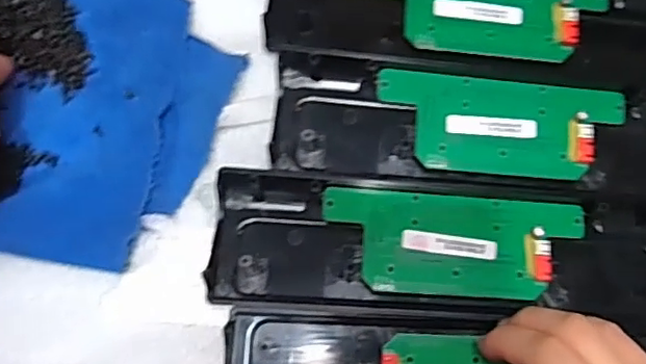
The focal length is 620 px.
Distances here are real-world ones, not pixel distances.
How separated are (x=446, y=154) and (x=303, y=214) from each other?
8.3 cm

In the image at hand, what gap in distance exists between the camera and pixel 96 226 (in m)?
0.325

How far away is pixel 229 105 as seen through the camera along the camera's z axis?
1.122ft

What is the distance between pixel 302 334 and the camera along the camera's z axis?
12.35 inches

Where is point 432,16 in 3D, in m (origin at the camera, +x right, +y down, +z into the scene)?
(0.063, -0.093, 0.351)

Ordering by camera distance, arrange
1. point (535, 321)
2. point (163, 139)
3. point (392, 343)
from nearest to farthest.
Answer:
point (535, 321), point (392, 343), point (163, 139)

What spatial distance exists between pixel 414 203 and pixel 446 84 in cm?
7.0

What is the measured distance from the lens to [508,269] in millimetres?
309

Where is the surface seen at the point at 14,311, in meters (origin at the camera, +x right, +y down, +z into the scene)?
(-0.148, 0.064, 0.324)

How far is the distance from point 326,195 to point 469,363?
114 millimetres

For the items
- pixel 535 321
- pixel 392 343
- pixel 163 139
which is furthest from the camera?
pixel 163 139

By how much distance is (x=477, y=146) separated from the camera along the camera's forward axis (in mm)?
332

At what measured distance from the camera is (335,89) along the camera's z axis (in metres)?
0.350

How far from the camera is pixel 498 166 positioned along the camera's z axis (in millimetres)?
329

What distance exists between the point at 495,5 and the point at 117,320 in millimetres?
264

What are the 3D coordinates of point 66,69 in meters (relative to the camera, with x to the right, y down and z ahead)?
(-0.129, -0.057, 0.351)

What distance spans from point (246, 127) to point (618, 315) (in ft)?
0.736

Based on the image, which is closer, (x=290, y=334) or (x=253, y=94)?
(x=290, y=334)

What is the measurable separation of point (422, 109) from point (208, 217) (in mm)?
128

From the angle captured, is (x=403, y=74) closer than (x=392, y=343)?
No

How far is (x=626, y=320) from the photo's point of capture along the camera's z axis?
1.008 feet

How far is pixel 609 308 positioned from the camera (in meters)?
0.311

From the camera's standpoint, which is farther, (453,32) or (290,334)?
(453,32)
